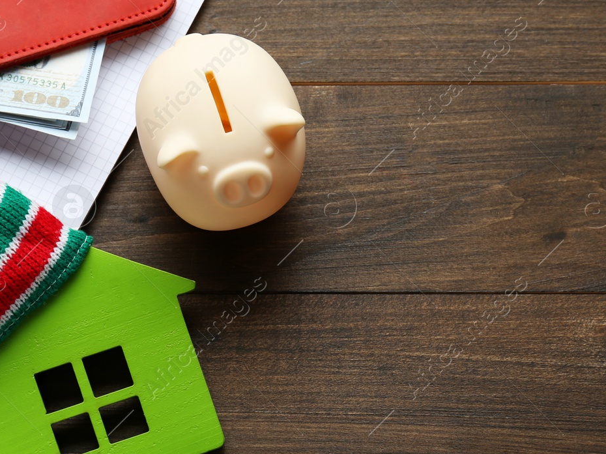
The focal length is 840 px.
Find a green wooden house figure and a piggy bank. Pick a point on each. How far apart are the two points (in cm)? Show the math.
Green wooden house figure: at (94, 387), depth ≈ 42.7 cm
Piggy bank: at (219, 131), depth ≈ 36.0 cm
Gap in the image plane ≈ 12.9 cm
Depth gap = 42.7 - 36.0 = 6.7 cm
Total distance = sqrt(gap in the image plane^2 + depth gap^2) = sqrt(12.9^2 + 6.7^2) = 14.5 cm
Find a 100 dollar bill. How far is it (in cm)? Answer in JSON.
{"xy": [32, 88], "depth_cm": 42.3}
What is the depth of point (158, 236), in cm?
43.1
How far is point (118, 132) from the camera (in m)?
0.43
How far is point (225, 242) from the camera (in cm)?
43.1
